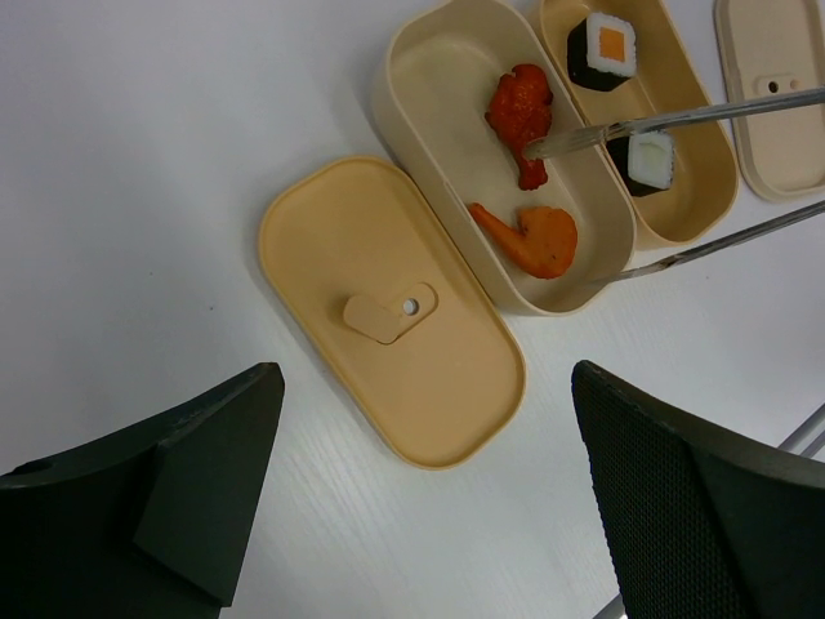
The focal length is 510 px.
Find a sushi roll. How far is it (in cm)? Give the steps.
Pixel: (602, 41)
Edges: (567, 52), (634, 52)
Size in the image = 634 − 567 = 67 px
True size ≈ 4.5 cm
Distance from the camera = focal length × true size / size in the image = 510 × 4.5 / 67 = 34.3 cm
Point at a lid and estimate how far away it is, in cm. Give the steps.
Pixel: (359, 257)
Edges: (304, 180), (489, 439)
Size in the image = √((489 − 304)² + (439 − 180)²) = 318 px
True size ≈ 18.7 cm
Distance from the camera = focal length × true size / size in the image = 510 × 18.7 / 318 = 30.0 cm
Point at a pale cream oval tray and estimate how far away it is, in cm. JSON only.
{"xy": [677, 216], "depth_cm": 36.7}
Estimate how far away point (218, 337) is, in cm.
26.5
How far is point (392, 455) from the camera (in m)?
0.30
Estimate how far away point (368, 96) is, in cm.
29.8
